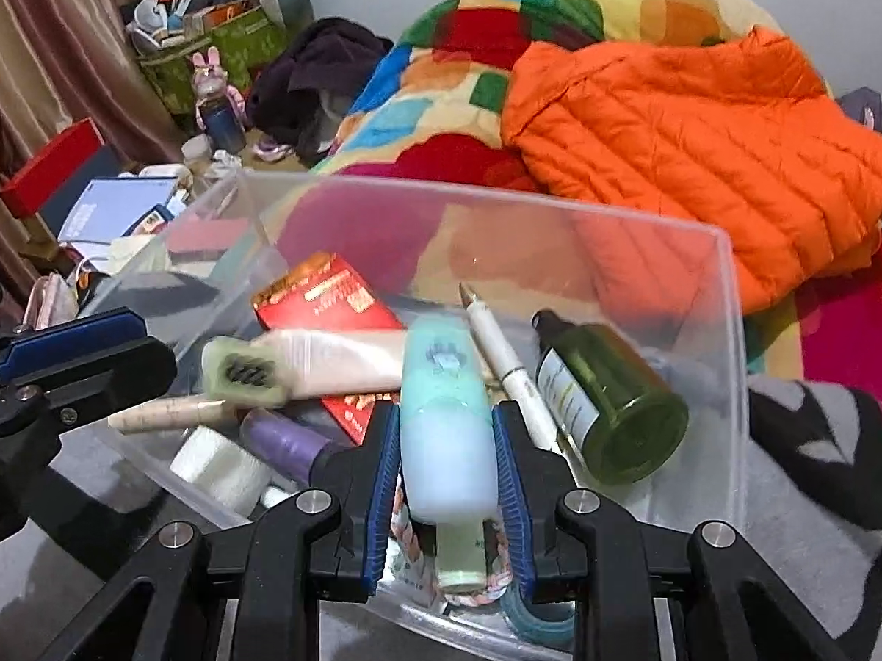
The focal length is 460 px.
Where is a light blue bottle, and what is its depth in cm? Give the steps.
Position in the image: (447, 435)
Edges: (400, 423), (489, 417)
Size in the image = √((489 - 400)² + (423 - 417)²) = 89 px
Real size ≈ 2.3 cm
Depth = focal length · real size / size in the image = 460 · 2.3 / 89 = 11.9 cm
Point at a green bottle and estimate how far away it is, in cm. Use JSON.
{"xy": [623, 415], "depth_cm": 12.9}
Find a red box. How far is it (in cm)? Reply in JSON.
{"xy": [76, 143], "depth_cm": 76.8}
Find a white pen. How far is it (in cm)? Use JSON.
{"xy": [496, 349], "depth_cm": 18.9}
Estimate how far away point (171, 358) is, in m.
0.118
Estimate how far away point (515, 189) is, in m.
0.427
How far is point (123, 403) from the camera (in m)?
0.103
